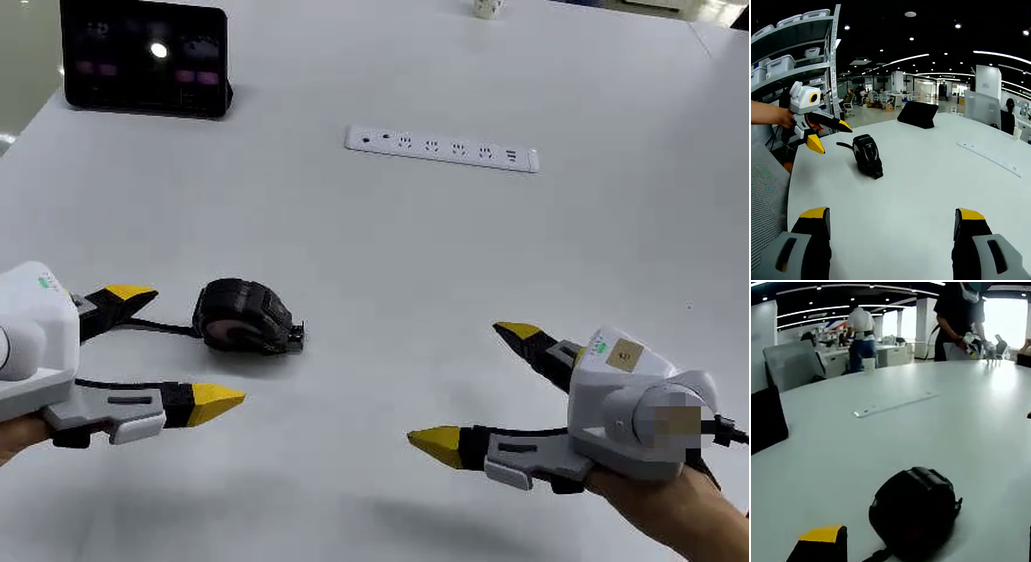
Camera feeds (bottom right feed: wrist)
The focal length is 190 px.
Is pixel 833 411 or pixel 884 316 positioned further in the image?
pixel 884 316

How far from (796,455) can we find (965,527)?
0.344 metres

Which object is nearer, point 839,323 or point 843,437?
point 843,437

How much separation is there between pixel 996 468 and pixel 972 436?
0.109 m

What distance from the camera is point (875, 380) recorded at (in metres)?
0.873

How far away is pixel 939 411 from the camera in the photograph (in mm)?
506

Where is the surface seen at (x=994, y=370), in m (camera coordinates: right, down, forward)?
(0.679, -0.370, 1.127)

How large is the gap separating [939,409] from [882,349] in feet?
10.030

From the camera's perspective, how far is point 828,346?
423.2cm

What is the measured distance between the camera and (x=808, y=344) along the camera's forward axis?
1.161 m

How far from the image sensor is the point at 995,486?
0.782ft

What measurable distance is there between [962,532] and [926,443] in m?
0.201

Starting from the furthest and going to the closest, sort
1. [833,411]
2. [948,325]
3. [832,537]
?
[948,325]
[833,411]
[832,537]

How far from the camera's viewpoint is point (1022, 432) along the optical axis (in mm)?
371

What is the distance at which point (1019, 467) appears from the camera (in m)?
0.266

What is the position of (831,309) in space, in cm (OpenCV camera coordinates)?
(-224.0, -366.3, 537.2)

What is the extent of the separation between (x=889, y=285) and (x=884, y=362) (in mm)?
2643

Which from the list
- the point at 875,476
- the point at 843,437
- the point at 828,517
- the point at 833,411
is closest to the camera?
the point at 828,517

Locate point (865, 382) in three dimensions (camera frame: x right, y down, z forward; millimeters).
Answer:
(-119, -174, 848)

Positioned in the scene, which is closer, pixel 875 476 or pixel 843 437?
pixel 875 476

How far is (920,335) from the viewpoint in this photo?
5716 millimetres

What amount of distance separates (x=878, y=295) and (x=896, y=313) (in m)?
1.007

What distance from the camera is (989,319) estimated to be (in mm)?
4725
